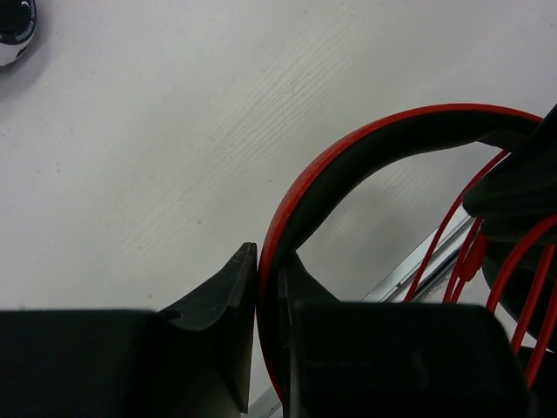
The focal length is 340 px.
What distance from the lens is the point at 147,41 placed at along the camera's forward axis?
0.302 m

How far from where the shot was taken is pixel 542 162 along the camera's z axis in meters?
0.111

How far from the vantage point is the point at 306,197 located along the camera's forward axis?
0.399 feet

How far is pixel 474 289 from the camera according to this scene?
0.326m

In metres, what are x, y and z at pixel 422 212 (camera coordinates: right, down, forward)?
(0.135, -0.001, 0.323)

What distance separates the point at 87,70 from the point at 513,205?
34.0cm

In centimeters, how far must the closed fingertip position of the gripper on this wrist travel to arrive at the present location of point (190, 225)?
18.6

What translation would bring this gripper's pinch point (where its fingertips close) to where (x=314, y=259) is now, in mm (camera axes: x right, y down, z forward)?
(38, 27, 174)

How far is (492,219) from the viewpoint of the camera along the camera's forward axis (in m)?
0.134

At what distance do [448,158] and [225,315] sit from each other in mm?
309

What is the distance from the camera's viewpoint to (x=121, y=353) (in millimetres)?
32

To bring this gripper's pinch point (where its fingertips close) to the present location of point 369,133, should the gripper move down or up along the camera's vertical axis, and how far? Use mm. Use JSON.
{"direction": "up", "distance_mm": 45}

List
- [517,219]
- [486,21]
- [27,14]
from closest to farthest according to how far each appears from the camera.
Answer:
[517,219]
[27,14]
[486,21]

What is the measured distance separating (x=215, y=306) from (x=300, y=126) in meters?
0.255

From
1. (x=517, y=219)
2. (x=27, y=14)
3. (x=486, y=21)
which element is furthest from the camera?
(x=486, y=21)

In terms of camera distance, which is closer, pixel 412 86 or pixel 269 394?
pixel 412 86

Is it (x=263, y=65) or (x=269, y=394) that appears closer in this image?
(x=263, y=65)

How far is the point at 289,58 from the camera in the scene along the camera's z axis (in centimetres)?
30.7

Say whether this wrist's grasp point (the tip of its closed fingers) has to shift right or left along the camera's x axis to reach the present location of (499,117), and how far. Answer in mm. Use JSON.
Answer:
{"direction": "right", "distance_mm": 88}

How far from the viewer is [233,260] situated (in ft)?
0.399

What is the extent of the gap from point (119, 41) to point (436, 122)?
293 mm

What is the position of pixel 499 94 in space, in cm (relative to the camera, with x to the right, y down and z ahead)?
(20.5, -11.1, 31.5)

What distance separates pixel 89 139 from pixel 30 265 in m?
0.131

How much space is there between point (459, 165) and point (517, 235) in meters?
0.219

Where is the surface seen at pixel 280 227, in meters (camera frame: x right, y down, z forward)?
(0.000, 0.005, 0.121)

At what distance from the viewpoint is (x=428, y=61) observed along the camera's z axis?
1.019 ft

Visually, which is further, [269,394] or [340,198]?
[269,394]
